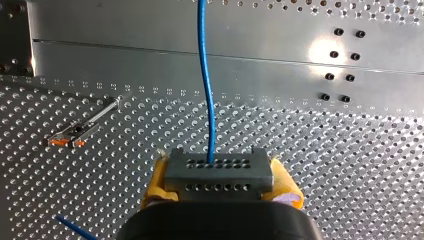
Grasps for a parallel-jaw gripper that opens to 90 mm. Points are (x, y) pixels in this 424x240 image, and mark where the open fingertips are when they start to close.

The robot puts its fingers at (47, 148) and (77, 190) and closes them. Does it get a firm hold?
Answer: No

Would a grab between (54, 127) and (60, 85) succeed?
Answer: No

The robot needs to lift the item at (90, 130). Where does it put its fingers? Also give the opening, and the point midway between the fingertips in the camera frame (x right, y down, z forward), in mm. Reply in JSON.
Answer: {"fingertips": [[42, 128], [106, 139]], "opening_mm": 66, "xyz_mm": [-145, 6, 315]}

